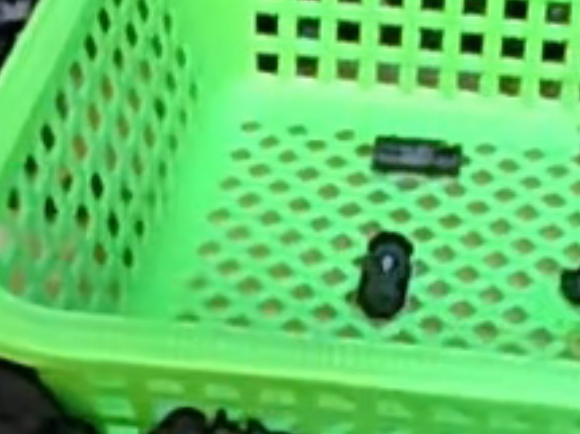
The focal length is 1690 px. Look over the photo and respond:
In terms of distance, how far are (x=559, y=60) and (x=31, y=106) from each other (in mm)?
184

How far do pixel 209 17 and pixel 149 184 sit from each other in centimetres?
6.9

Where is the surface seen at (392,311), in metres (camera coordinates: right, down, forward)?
(0.029, 0.026, 0.471)

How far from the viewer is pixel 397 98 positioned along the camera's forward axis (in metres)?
0.547

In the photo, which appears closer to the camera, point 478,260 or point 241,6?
point 478,260

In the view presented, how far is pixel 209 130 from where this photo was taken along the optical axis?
1.777ft

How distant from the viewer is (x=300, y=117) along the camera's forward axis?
0.551 meters

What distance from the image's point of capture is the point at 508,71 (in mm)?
537

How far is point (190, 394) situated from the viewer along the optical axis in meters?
0.389

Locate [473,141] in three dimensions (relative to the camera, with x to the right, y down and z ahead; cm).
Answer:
(5.9, -2.4, 54.1)

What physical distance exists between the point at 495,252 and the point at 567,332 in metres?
0.040

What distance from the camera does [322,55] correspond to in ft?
1.796

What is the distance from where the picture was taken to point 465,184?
519 mm

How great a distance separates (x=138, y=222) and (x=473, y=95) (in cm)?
12.3

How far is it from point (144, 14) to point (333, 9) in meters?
0.067

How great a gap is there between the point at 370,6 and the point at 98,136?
0.115 metres

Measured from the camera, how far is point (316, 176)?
0.525 m

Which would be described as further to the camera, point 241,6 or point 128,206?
point 241,6

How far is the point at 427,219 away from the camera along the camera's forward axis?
0.508 metres

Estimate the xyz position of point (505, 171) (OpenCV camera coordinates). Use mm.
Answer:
(67, -14, 525)
